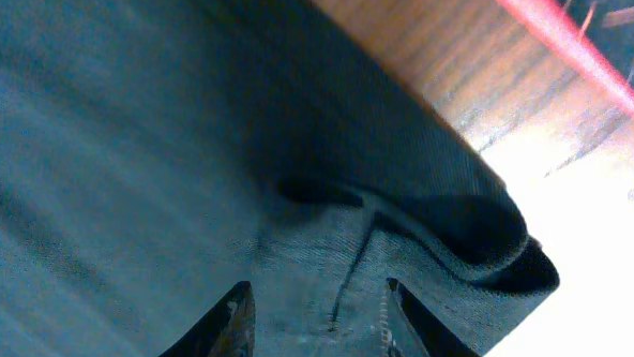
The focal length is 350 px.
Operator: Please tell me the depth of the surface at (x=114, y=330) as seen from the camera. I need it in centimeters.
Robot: 16.8 cm
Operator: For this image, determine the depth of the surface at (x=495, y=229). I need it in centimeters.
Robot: 10.4 cm
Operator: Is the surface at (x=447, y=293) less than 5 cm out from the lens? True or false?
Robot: false
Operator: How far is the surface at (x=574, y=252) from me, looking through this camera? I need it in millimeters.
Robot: 103 mm
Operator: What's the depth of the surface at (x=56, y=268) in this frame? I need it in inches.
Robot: 6.2 in
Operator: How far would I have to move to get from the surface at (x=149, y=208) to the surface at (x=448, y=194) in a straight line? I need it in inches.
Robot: 4.2 in
